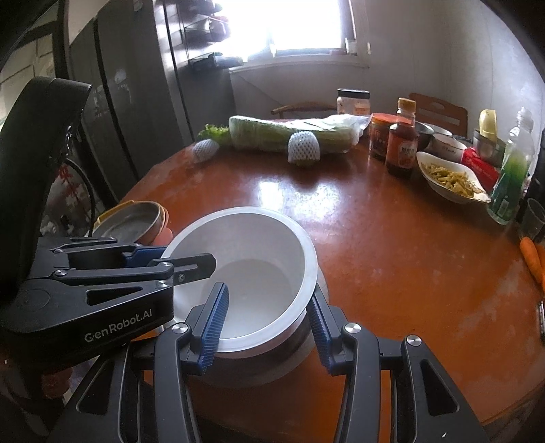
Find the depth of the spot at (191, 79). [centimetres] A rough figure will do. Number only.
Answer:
79
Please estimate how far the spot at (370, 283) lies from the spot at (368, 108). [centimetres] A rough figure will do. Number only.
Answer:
50
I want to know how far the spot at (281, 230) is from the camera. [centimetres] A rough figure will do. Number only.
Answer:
15
